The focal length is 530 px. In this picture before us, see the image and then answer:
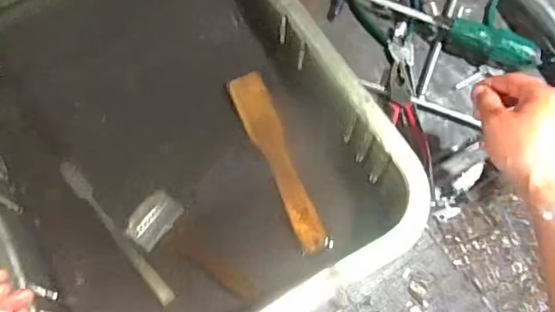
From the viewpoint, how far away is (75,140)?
67.9 centimetres

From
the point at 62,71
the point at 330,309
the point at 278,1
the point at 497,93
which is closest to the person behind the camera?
the point at 497,93

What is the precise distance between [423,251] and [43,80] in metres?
1.110

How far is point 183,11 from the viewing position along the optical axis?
69.8 cm

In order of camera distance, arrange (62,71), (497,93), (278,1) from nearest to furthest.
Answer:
1. (497,93)
2. (278,1)
3. (62,71)

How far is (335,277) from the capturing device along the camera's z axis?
0.472 meters

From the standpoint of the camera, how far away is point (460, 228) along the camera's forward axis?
148.7cm

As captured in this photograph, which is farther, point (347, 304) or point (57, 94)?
point (347, 304)

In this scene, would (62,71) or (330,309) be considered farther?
(330,309)

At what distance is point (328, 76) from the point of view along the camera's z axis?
0.556 meters

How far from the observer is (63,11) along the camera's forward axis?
65.1cm

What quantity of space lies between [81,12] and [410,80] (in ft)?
1.358

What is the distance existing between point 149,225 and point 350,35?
0.346 metres

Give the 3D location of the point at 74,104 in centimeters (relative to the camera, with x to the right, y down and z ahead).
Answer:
(-25.7, -6.5, 67.6)

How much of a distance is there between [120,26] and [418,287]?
108.0 centimetres

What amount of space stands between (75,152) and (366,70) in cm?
38.2

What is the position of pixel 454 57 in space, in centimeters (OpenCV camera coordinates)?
(22.6, -12.6, 68.2)

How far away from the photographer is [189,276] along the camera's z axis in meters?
0.540

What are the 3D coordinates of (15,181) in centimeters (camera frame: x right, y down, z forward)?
(-28.4, 2.8, 57.8)

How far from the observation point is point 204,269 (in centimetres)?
54.5

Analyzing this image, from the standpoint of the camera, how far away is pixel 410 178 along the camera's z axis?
49.3 centimetres

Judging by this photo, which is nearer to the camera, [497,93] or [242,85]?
[497,93]
